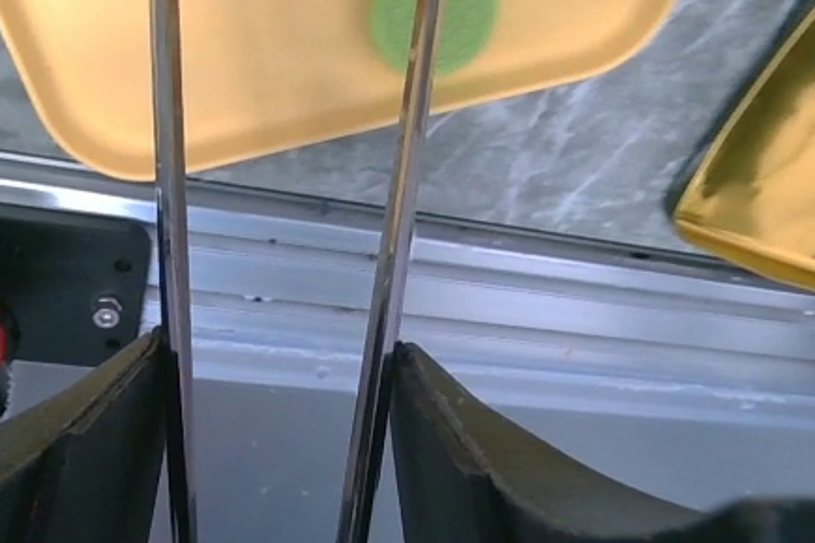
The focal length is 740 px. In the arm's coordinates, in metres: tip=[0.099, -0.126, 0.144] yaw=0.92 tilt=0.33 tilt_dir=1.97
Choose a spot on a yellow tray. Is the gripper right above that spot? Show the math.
Yellow tray: pixel (276, 57)
Going straight down, the gripper lands at: (232, 104)
Gap right in the picture ~ 0.015 m
Gap up in the picture ~ 0.017 m
Picture right, in the arm's axes = (cos(yaw), sin(yaw)) = (cos(0.92), sin(0.92)) = (0.606, 0.796)
Picture up, in the arm's axes = (-sin(yaw), cos(yaw)) = (-0.796, 0.606)
Move = gap right * picture right + gap up * picture up = 0.015 * (0.606, 0.796) + 0.017 * (-0.796, 0.606) = (-0.004, 0.022) m
Target = tip + move = (0.099, -0.126) + (-0.004, 0.022) = (0.095, -0.104) m
Distance to move = sqrt((-0.004)**2 + 0.022**2) = 0.022 m
Lined up (within 0.02 m)? 0.022 >= 0.02, so no
